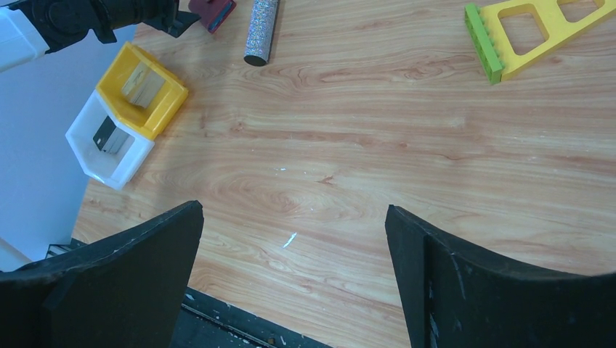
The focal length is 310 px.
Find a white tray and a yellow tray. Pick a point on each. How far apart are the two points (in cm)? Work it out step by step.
White tray: pixel (117, 170), depth ≈ 59.3 cm
Yellow tray: pixel (164, 109), depth ≈ 57.6 cm
Difference across the image ≈ 14.9 cm
Depth difference = 59.3 - 57.6 = 1.7 cm
Distance = √(difference across the image² + depth difference²) = √(14.9² + 1.7²) = 15.0 cm
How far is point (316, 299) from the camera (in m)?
0.398
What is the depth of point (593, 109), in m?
0.312
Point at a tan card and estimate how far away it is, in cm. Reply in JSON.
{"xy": [142, 82], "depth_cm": 63.1}
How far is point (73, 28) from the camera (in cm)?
39.3
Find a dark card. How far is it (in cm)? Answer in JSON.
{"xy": [109, 134], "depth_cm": 65.0}
